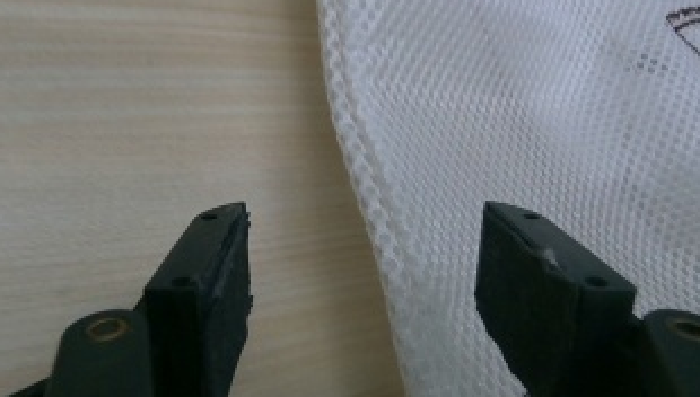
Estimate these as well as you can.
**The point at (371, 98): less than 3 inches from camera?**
no

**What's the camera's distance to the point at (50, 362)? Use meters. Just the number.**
0.099

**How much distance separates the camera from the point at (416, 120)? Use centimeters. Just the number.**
17.0

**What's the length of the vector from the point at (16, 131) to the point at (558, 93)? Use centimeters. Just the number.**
19.7

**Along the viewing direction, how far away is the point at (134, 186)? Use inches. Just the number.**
4.8

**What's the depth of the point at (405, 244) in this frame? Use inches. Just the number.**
5.5

